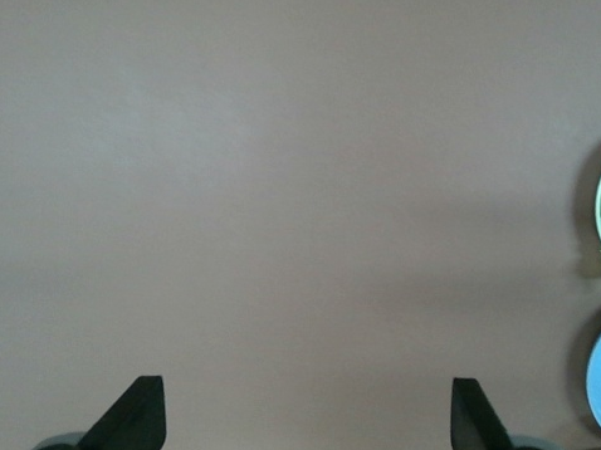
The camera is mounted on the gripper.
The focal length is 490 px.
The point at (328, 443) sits 59.8 cm from the camera.
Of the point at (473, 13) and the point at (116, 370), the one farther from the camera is the point at (116, 370).
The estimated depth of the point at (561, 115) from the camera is 52.8 cm.
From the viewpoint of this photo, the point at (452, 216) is 55.1 cm away.
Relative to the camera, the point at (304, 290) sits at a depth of 57.4 cm.
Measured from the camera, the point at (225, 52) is 54.6 cm away.
